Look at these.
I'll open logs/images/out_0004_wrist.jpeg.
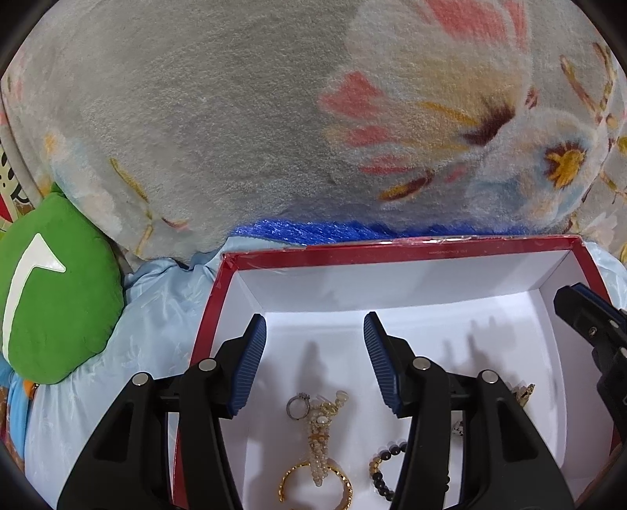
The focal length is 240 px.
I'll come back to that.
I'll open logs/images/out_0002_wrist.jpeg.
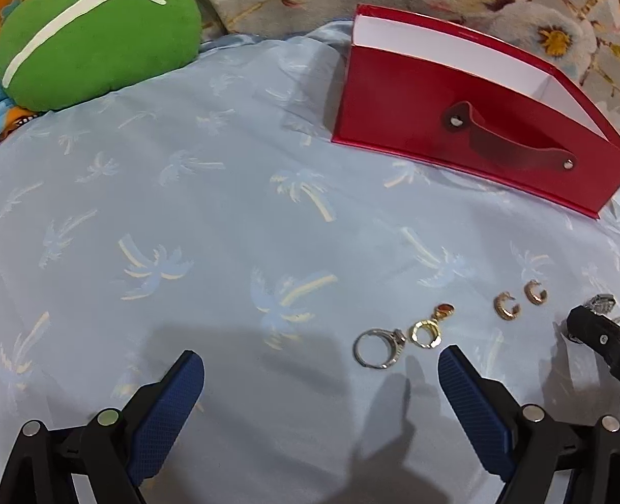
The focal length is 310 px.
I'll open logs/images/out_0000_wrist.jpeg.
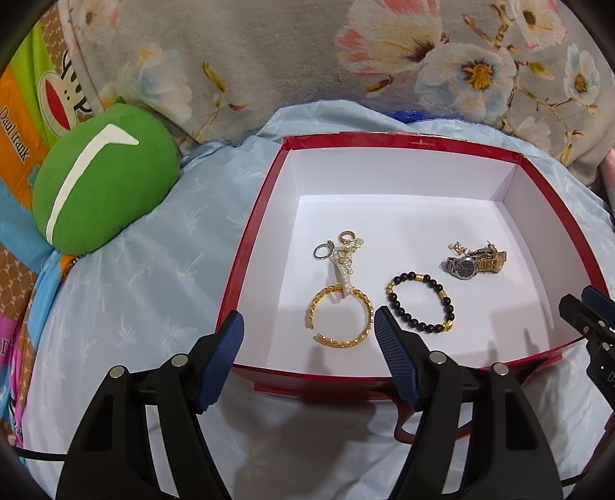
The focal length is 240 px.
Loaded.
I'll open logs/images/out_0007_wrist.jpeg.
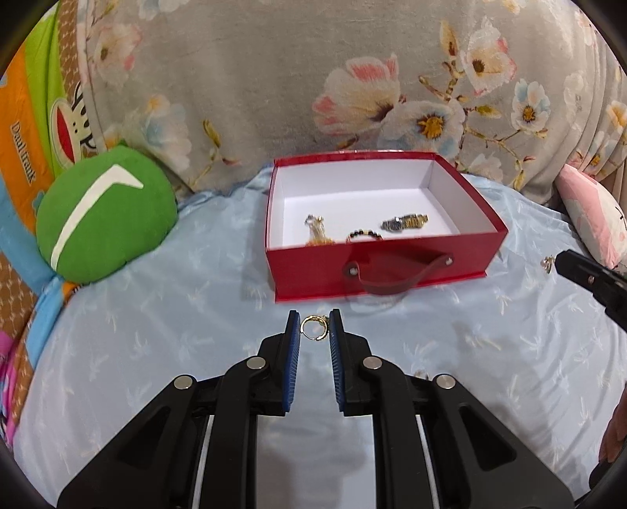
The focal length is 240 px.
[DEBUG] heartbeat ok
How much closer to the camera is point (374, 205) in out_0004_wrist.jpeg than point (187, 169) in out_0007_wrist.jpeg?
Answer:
0.247 metres
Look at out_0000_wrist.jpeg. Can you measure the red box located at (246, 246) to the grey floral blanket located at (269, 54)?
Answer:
about 0.341 metres
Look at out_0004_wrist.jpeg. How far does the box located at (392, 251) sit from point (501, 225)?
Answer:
about 0.189 metres
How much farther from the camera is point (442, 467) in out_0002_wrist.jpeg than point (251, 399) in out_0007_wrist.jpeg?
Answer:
0.038 metres
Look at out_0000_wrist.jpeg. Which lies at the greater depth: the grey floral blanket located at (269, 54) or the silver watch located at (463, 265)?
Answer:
the grey floral blanket
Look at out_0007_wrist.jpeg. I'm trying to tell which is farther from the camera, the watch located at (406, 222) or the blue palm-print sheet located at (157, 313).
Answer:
the watch
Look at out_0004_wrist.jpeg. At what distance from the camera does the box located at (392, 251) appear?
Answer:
about 0.160 metres
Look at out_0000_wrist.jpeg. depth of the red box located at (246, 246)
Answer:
about 0.163 metres
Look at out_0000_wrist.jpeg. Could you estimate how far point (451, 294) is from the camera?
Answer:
about 0.196 metres
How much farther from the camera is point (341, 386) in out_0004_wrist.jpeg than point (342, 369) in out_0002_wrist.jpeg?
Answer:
0.049 metres
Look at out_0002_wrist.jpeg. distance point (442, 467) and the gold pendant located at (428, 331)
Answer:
about 0.068 metres
